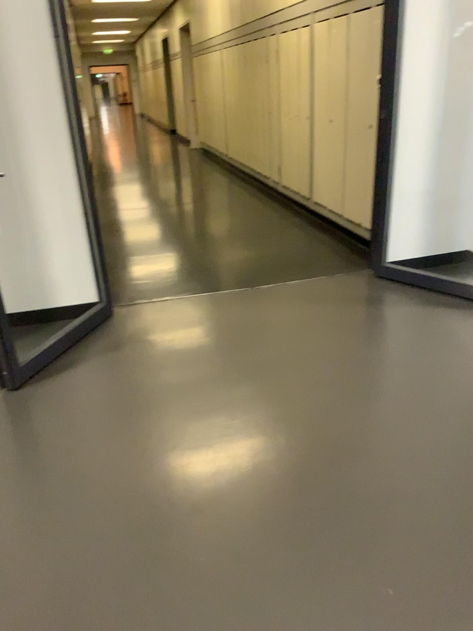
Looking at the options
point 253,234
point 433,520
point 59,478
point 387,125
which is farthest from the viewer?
point 253,234

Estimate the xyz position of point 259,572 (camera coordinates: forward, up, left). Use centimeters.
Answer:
(160, -80, -7)

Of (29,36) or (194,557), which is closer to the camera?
(194,557)

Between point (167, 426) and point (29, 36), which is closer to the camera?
point (167, 426)

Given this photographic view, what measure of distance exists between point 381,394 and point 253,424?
63 centimetres

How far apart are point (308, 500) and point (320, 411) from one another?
55cm

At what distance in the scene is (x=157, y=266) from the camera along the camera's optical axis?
4250 mm

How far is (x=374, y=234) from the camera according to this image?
12.6 feet

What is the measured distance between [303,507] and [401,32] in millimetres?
2921

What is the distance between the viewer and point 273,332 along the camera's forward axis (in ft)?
10.1

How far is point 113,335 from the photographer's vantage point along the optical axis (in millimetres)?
3160

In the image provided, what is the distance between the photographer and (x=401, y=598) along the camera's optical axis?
4.89 ft

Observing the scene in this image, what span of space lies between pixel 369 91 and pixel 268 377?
2.52 metres

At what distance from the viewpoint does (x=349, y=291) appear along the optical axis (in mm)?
3617

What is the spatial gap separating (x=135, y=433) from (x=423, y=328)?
1.77 metres

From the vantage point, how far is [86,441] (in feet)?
7.29

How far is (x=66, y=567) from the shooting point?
1645mm

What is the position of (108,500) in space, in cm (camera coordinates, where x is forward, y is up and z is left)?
(190, -69, 46)

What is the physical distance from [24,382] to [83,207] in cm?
113

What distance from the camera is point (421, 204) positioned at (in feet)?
12.4

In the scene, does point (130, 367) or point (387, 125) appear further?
point (387, 125)

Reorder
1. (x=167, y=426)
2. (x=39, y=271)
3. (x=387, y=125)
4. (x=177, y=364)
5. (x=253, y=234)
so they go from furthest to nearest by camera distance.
(x=253, y=234) > (x=387, y=125) > (x=39, y=271) > (x=177, y=364) > (x=167, y=426)

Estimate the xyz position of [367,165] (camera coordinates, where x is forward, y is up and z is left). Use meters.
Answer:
(4.13, 1.12, -1.03)
